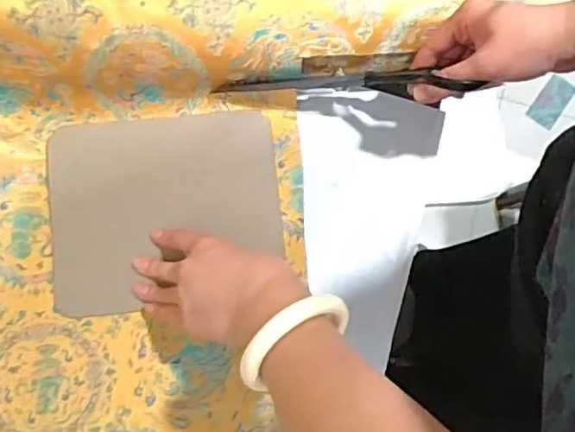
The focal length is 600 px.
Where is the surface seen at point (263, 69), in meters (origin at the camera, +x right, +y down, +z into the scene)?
(-0.020, -0.126, 0.516)

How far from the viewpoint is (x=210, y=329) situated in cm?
43.3

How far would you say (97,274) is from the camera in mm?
530

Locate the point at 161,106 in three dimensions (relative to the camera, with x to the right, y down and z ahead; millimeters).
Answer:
(-116, -100, 549)

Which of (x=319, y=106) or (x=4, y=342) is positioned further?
(x=319, y=106)

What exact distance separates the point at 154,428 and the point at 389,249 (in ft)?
0.840

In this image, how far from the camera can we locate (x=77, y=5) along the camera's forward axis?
18.82 inches

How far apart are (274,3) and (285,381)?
307 millimetres

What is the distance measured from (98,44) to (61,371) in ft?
0.895

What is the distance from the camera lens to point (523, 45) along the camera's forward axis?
1.388 ft

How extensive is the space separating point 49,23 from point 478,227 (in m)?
0.964

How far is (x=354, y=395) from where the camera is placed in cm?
30.1

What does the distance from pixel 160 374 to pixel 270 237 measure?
0.152 meters

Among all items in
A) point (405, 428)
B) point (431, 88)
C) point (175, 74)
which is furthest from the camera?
point (175, 74)

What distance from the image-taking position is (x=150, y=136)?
549 millimetres

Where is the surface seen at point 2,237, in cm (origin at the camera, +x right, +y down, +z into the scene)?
(-25.0, 1.9, 52.7)

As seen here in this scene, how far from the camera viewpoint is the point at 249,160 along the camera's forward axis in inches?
21.96

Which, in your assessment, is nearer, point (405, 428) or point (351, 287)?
point (405, 428)

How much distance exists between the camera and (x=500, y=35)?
0.431 m

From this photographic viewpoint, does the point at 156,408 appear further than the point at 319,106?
No

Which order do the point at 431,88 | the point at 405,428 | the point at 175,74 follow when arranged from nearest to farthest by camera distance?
the point at 405,428 < the point at 431,88 < the point at 175,74

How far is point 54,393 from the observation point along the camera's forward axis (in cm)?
50.0

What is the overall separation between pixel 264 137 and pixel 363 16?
0.454ft
